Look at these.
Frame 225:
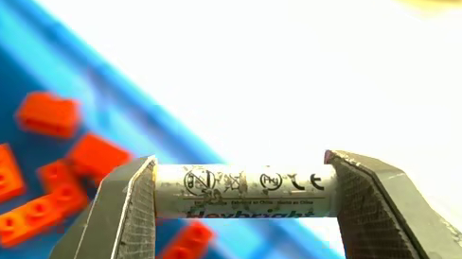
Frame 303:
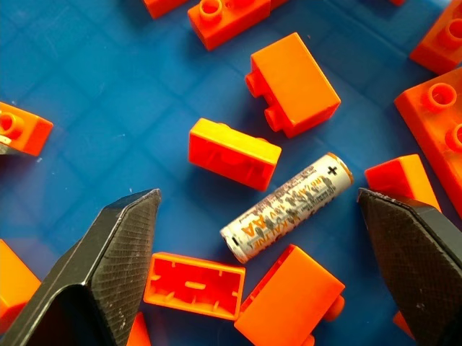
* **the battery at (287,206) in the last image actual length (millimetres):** 50
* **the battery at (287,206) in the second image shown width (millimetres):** 14
